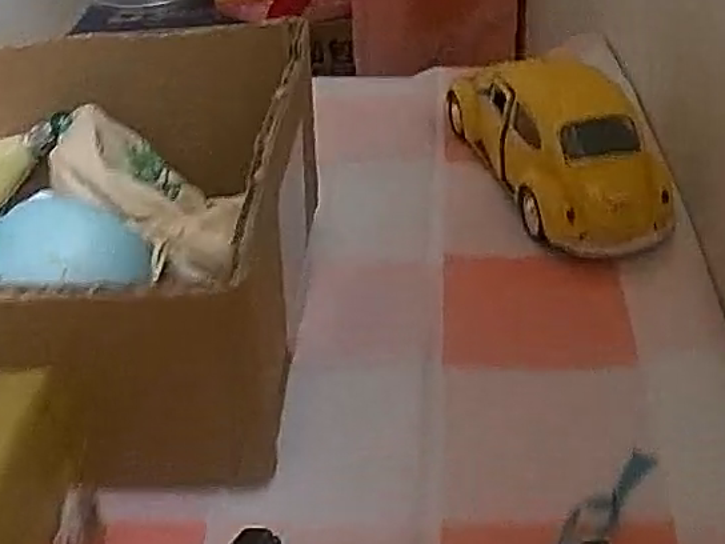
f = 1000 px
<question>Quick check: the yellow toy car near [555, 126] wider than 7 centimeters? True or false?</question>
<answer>false</answer>
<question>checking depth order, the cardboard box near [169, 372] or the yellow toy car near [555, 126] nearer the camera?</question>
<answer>cardboard box</answer>
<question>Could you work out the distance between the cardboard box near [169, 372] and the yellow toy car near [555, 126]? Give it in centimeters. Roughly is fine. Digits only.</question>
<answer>16</answer>
